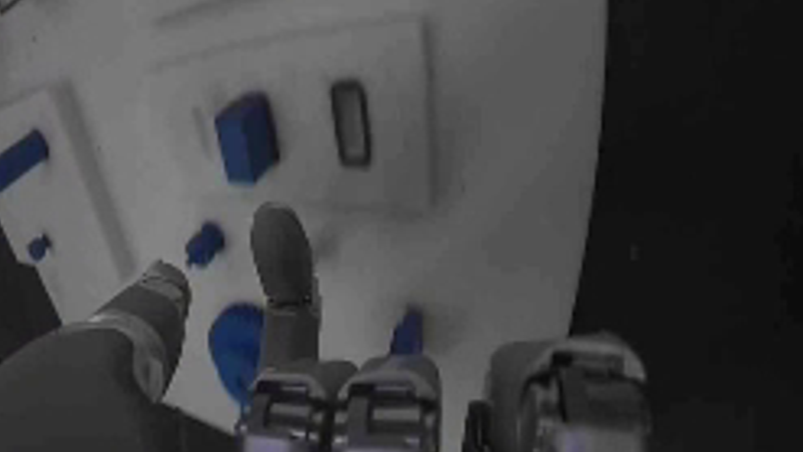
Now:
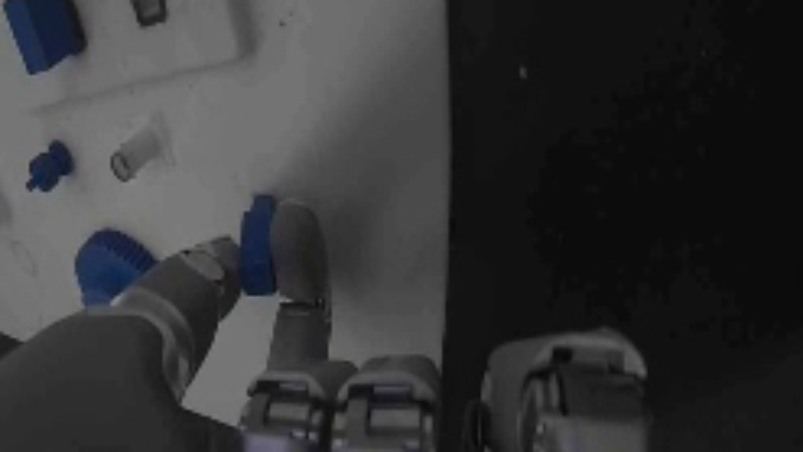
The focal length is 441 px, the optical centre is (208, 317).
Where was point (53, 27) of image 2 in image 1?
[259, 147]
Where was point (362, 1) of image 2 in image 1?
[528, 189]
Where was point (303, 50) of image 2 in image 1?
[475, 212]
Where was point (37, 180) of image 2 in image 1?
[194, 257]
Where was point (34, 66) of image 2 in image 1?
[235, 176]
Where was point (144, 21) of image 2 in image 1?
[346, 161]
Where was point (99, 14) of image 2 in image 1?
[299, 143]
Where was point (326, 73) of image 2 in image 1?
[490, 232]
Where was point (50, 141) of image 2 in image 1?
[203, 222]
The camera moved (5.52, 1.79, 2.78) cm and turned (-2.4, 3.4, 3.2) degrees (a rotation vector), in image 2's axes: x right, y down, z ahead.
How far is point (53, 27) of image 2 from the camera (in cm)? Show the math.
Match in image 1: (259, 147)
Lens distortion: too large to triangulate
Depth by eye ≈ 12.3 cm
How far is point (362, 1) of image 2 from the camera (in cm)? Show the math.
Match in image 1: (528, 189)
Lens distortion: too large to triangulate
Depth by eye ≈ 9.2 cm
